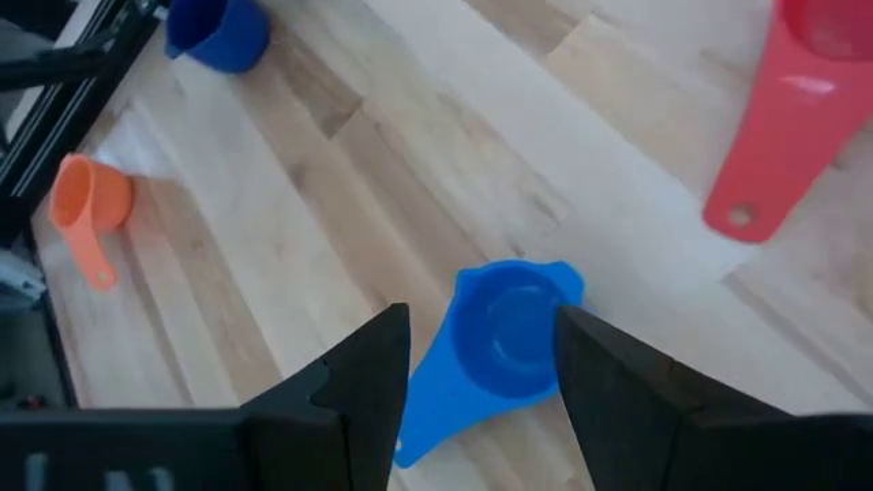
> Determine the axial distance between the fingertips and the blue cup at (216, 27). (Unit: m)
0.314 m
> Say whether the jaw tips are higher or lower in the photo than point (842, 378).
higher
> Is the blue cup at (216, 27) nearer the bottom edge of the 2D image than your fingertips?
no
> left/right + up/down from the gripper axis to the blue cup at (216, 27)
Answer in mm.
left: 202 mm and up: 102 mm
